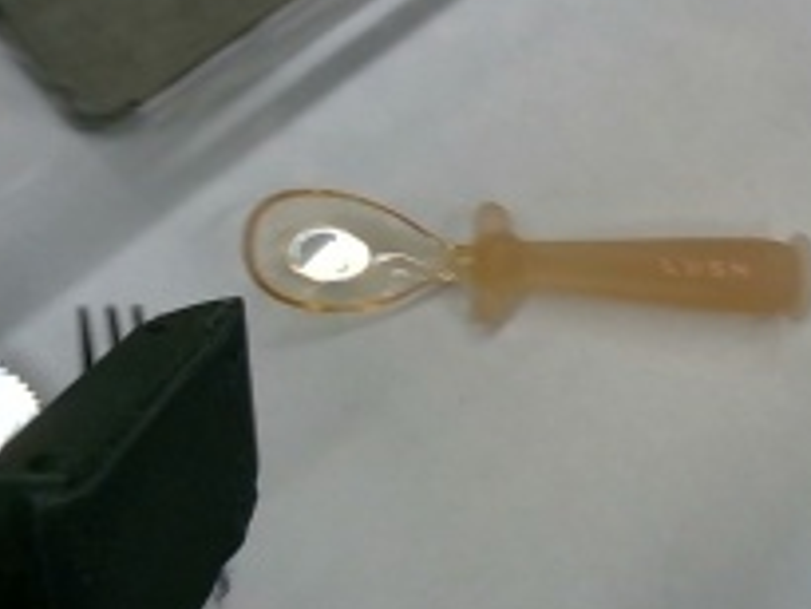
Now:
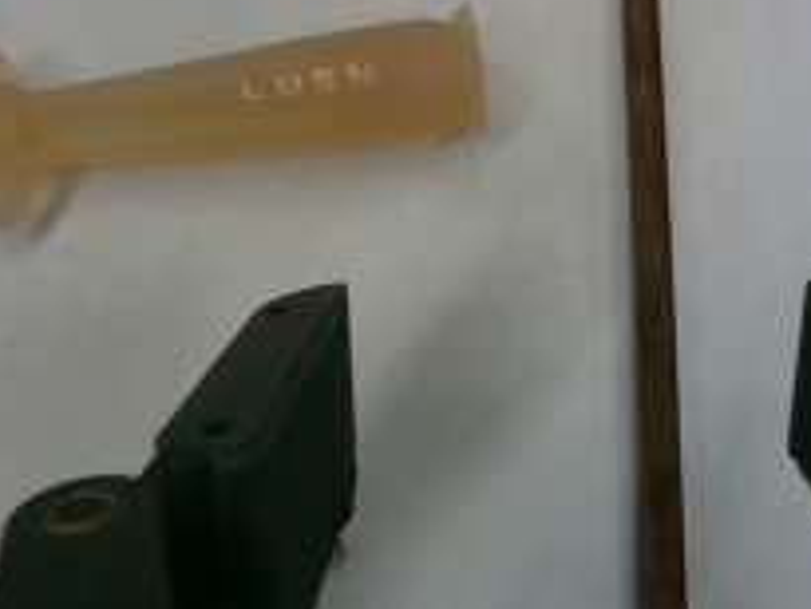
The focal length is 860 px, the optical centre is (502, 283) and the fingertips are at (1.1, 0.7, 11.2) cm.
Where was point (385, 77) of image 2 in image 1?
[753, 273]
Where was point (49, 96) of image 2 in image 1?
[532, 246]
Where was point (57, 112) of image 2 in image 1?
[533, 256]
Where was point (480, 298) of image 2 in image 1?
[772, 432]
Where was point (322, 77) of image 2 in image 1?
[716, 266]
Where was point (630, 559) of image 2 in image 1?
out of view
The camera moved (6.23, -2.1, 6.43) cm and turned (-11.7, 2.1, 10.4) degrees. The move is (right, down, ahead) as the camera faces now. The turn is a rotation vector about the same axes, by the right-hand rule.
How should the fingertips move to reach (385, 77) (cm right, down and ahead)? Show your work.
In image 1: (753, 273)
Lens distortion: small
Without the rotation = (753, 273) rotated by (11.7, -2.1, -10.4) degrees = (704, 53)
Disparity in x = 704 − 385 = 319 px
Pixels from centre = 704 − 502 = 202 px
Depth = (focal length × move right − pixels from centre × move ahead) / disparity = (860 × 6.23 − 202 × 6.43) / 319 = (5357.8 − 1298.86) / 319 = 4058.94 / 319 = 12.7 cm
Right of the camera = (x − centre x) × depth / focal length = (385 − 502) × 12.7 / 860 = -1.7 cm
Down from the camera = (y − centre y) × depth / focal length = (77 − 283) × 12.7 / 860 = -3.0 cm
From the fingertips = (right, down, depth) − fingertips = (-1.7, -3.0, 12.7) − (1.1, 0.7, 11.2) = (-2.8, -3.7, 1.5) cm
Between the fingers? no
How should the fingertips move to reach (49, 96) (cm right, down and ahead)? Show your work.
In image 1: (532, 246)
Lens distortion: small
Without the rotation = (532, 246) rotated by (11.7, -2.1, -10.4) degrees = (477, 65)
Disparity in x = 477 − 49 = 428 px
Pixels from centre = 477 − 502 = -25 px
Depth = (focal length × move right − pixels from centre × move ahead) / disparity = (860 × 6.23 − (-25) × 6.43) / 428 = (5357.8 − (-160.75)) / 428 = 5518.55 / 428 = 12.9 cm
Right of the camera = (x − centre x) × depth / focal length = (49 − 502) × 12.9 / 860 = -6.8 cm
Down from the camera = (y − centre y) × depth / focal length = (96 − 283) × 12.9 / 860 = -2.8 cm
From the fingertips = (right, down, depth) − fingertips = (-6.8, -2.8, 12.9) − (1.1, 0.7, 11.2) = (-7.9, -3.5, 1.7) cm
Between the fingers? no
